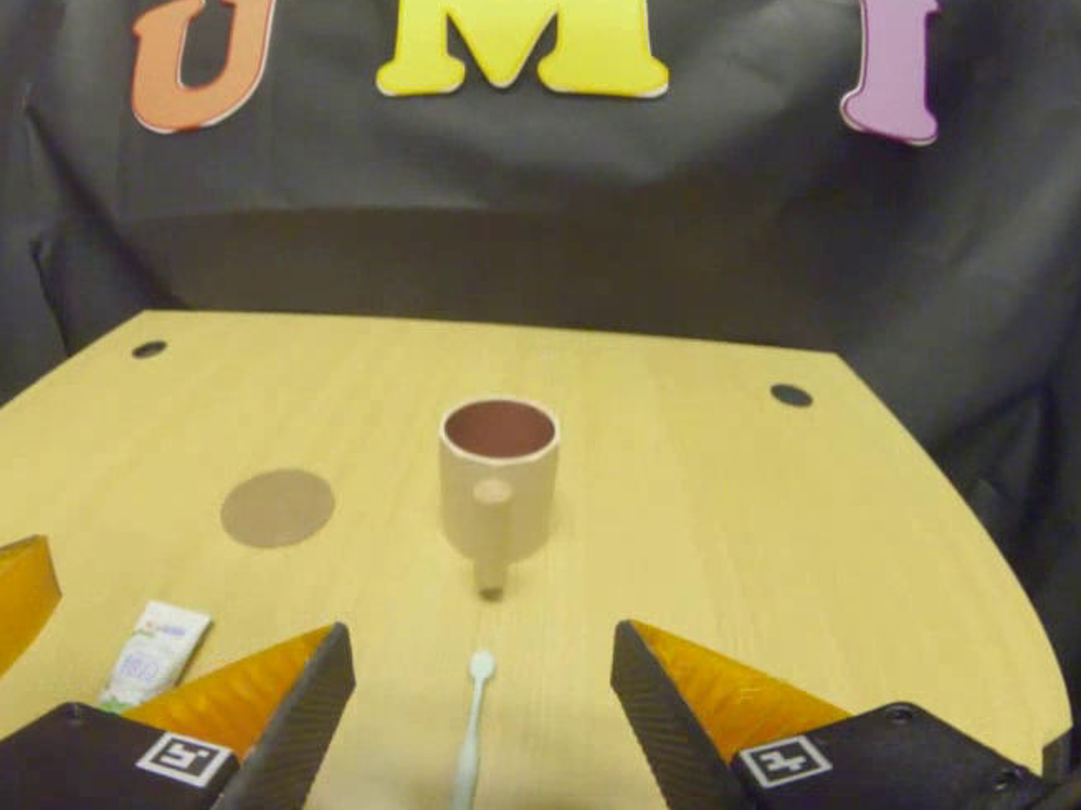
Prompt: From the viewpoint of someone standing in front of the camera but facing toward the lens, on which side, left or right, does the toothpaste sit relative to the beige cup?
Response: Right

Prompt: If this photo were mirrored horizontally, would the beige cup appear to the right or left of the toothpaste?
Response: Left

